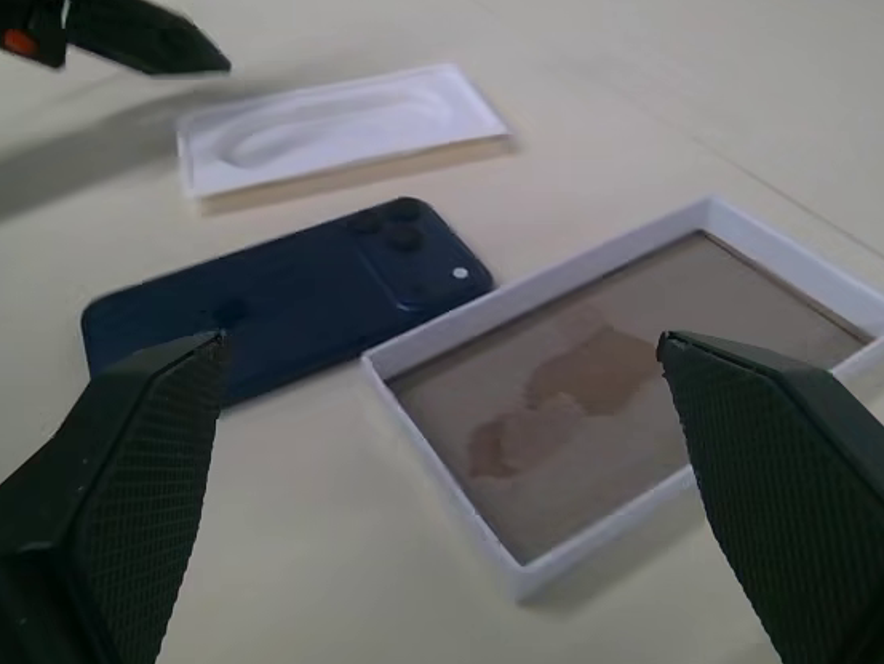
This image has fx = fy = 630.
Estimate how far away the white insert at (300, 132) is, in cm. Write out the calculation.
Physical span ≈ 17.5 cm
Endpoints: (182, 157), (479, 95)
Apparent span = √((479 - 182)² + (157 - 95)²) = 303 px
Distance from the camera = focal length · physical span / apparent span = 630 · 17.5 / 303 = 36.4 cm
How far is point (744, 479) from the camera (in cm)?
7.8
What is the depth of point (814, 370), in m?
0.075
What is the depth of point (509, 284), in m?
0.258
